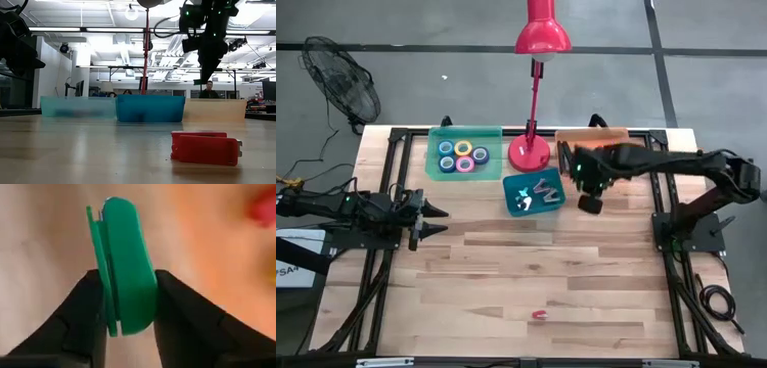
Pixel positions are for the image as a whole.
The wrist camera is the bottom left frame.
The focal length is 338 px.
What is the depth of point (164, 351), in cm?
8.8
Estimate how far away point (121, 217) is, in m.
0.102
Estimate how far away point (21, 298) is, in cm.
21.6
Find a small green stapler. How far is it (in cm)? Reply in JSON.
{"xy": [121, 269], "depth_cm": 9.7}
